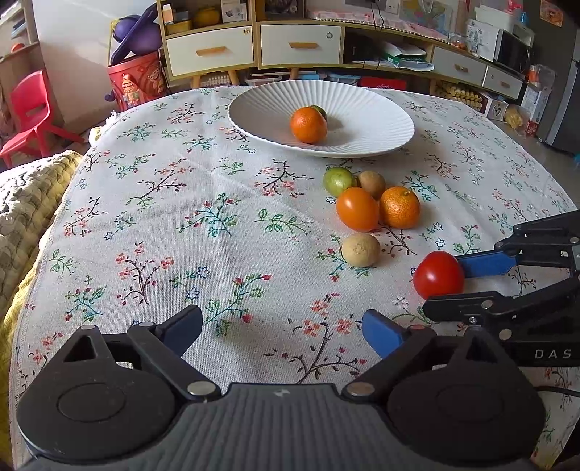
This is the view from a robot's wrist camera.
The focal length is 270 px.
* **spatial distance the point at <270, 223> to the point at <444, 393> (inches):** 7.0
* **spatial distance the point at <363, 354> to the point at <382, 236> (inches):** 3.9
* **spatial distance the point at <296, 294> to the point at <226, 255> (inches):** 2.3
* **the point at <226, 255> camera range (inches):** 7.6
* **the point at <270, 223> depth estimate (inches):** 8.3
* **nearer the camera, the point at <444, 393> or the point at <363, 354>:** point at <444, 393>
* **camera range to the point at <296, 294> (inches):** 6.8
